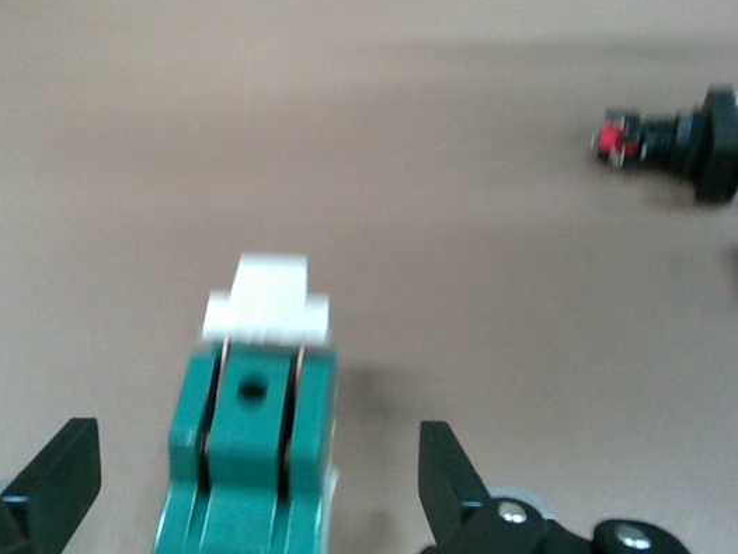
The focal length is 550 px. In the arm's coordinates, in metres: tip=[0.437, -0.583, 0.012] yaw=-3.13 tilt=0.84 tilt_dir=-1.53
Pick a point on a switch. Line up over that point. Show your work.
Switch: pixel (253, 457)
Where the gripper would land: (259, 451)
Offset right in the image ≈ 0.001 m
Offset up in the image ≈ -0.011 m
Image right, in the arm's axes = (cos(yaw), sin(yaw)) = (cos(-3.13), sin(-3.13)) = (-1.000, -0.012)
Image up, in the arm's axes = (-sin(yaw), cos(yaw)) = (0.012, -1.000)
Move = offset right × image right + offset up × image up = 0.001 × (-1.000, -0.012) + (-0.011) × (0.012, -1.000) = (-0.001, 0.011) m
New position = tip + move = (0.437, -0.583) + (-0.001, 0.011) = (0.436, -0.572) m
Distance to move = √((-0.001)² + 0.011²) = 0.011 m
Lined up before the move (within 0.02 m)? 0.011 < 0.02, so yes
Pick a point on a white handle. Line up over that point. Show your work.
White handle: pixel (265, 302)
Where the gripper would land: (259, 451)
Offset right in the image ≈ 0.003 m
Offset up in the image ≈ 0.035 m
Image right, in the arm's axes = (cos(yaw), sin(yaw)) = (cos(-3.13), sin(-3.13)) = (-1.000, -0.012)
Image up, in the arm's axes = (-sin(yaw), cos(yaw)) = (0.012, -1.000)
Move = offset right × image right + offset up × image up = 0.003 × (-1.000, -0.012) + 0.035 × (0.012, -1.000) = (-0.003, -0.035) m
New position = tip + move = (0.437, -0.583) + (-0.003, -0.035) = (0.434, -0.618) m
Distance to move = √((-0.003)² + (-0.035)²) = 0.035 m
Lined up before the move (within 0.02 m)? 0.035 ≥ 0.02, so no
